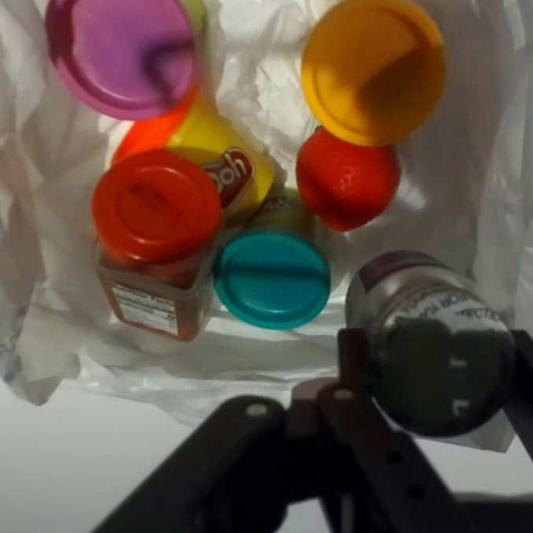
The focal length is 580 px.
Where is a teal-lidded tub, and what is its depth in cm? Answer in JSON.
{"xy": [272, 279], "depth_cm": 24.3}
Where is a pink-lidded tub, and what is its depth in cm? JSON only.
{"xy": [122, 55], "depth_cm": 19.9}
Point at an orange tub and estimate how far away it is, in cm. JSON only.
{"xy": [374, 72], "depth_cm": 20.1}
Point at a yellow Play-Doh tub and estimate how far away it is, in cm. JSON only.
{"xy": [217, 158], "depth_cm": 23.3}
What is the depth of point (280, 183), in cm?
26.0
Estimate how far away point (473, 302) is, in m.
0.148
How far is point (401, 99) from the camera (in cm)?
20.5
